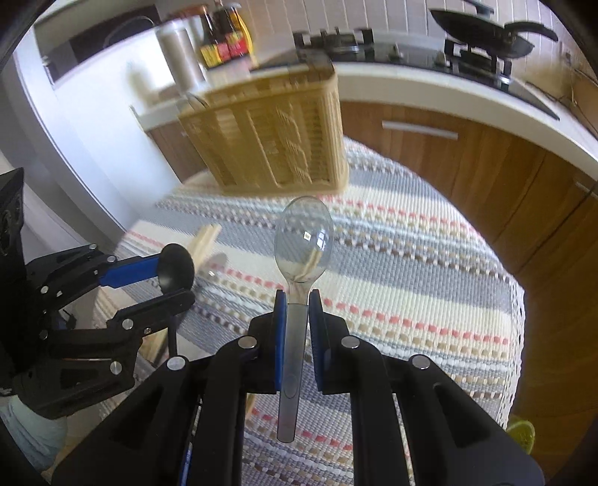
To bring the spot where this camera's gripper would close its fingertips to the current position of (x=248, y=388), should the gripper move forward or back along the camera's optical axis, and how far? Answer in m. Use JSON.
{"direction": "back", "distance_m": 0.063}

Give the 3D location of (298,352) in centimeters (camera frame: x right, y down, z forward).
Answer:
(0.0, 6.0, 11.8)

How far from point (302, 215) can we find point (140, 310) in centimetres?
11.2

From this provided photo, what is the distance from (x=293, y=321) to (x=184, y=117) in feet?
0.793

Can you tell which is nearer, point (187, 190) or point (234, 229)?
point (234, 229)

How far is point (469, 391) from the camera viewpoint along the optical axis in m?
0.128

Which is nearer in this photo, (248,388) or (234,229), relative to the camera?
(248,388)

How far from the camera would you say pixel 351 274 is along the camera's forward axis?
219 mm

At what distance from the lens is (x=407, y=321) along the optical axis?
182 mm

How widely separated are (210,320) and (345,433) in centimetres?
17.4

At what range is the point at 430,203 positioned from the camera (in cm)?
24.0

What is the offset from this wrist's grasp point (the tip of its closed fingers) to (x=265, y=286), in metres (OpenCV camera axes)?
(-0.035, 0.007, 0.103)

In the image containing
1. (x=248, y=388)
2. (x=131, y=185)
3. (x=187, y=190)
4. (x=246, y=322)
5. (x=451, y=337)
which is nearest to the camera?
(x=248, y=388)

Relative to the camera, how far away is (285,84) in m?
0.221

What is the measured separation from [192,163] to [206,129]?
0.437 meters

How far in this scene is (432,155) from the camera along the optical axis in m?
0.363

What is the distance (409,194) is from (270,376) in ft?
0.848

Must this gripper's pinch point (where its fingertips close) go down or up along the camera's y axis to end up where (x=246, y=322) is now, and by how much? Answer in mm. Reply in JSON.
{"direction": "down", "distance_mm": 42}

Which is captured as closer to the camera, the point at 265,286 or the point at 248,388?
the point at 248,388

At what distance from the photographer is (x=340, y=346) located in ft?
0.258

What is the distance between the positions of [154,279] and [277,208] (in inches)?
7.75

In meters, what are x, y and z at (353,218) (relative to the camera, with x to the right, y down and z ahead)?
(0.063, -0.028, 0.255)

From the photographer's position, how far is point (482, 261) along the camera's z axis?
0.610 feet

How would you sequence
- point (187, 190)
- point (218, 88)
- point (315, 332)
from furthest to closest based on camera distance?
point (187, 190) > point (218, 88) > point (315, 332)

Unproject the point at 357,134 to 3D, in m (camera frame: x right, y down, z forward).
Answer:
(0.110, -0.205, 0.387)

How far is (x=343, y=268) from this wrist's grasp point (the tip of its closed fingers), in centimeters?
10.6

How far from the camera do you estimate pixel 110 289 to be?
0.282 meters
